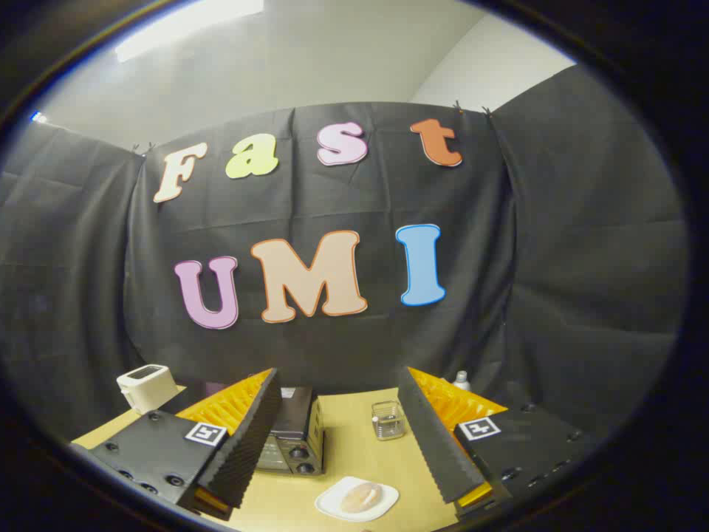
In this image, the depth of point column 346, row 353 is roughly 76 centimetres.
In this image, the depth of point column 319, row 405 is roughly 49 centimetres.
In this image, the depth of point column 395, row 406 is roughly 55 centimetres.
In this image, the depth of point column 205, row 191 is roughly 79 centimetres.
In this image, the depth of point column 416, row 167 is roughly 82 centimetres.
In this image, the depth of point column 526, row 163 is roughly 69 centimetres.
